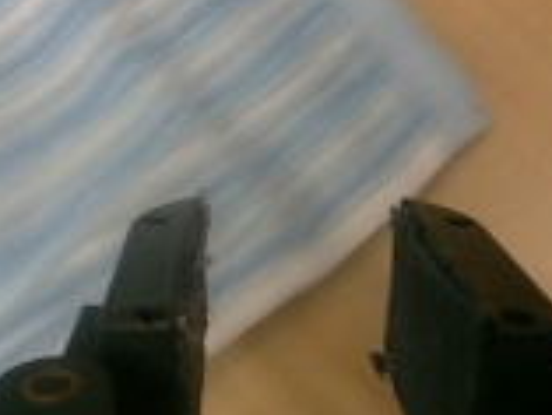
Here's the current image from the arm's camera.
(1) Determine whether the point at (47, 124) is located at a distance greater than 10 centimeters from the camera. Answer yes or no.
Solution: Yes
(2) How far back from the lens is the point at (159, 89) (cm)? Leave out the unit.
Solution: 18.3
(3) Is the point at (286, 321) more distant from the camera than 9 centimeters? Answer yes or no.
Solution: Yes
